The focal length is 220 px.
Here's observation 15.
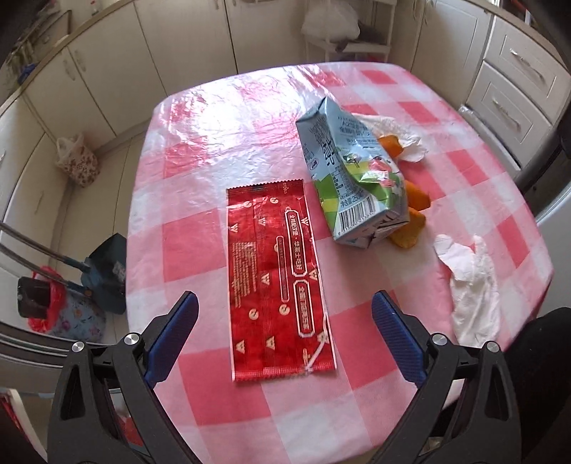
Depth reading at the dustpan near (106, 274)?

539 mm

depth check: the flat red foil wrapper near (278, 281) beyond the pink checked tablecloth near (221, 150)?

no

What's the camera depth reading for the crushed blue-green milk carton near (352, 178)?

140 mm

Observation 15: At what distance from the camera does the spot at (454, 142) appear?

221 mm

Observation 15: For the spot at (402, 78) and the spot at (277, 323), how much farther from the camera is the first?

162 mm

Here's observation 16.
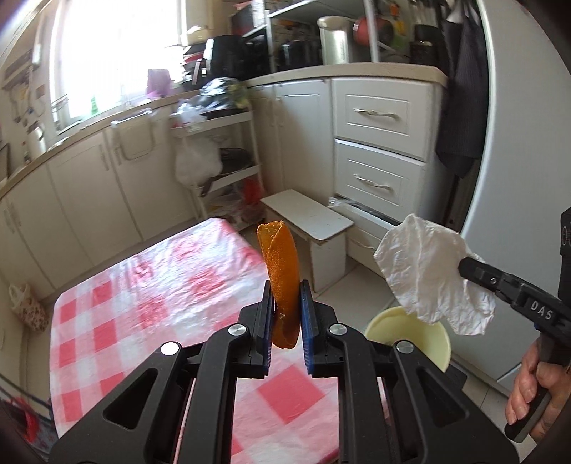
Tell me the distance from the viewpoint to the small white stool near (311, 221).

772 mm

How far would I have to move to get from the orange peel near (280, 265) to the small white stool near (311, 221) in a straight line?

669 mm

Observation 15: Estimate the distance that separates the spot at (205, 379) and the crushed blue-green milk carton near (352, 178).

172 mm

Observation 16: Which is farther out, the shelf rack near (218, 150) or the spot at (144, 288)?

the shelf rack near (218, 150)

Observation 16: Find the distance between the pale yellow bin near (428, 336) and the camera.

418 mm

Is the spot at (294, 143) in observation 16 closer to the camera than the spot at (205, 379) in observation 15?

no

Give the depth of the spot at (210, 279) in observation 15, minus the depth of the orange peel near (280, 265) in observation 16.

44 mm

